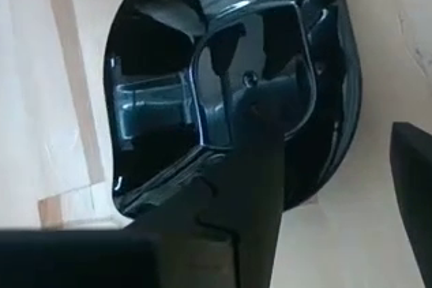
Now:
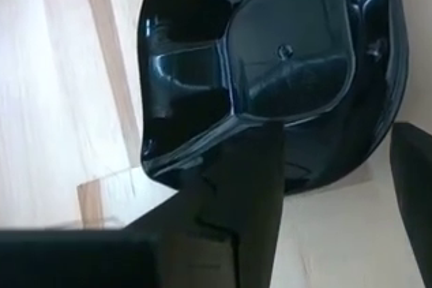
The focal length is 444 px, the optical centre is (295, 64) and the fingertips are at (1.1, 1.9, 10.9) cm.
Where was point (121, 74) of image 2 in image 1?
[85, 93]
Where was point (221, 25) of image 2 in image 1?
[186, 57]
